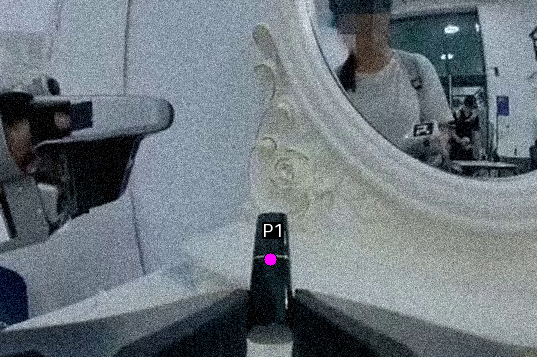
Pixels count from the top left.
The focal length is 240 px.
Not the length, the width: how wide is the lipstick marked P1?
0.8 inches
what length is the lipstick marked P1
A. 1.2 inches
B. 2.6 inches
B. 2.6 inches
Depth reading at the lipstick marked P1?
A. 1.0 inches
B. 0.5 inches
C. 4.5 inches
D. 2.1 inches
C. 4.5 inches
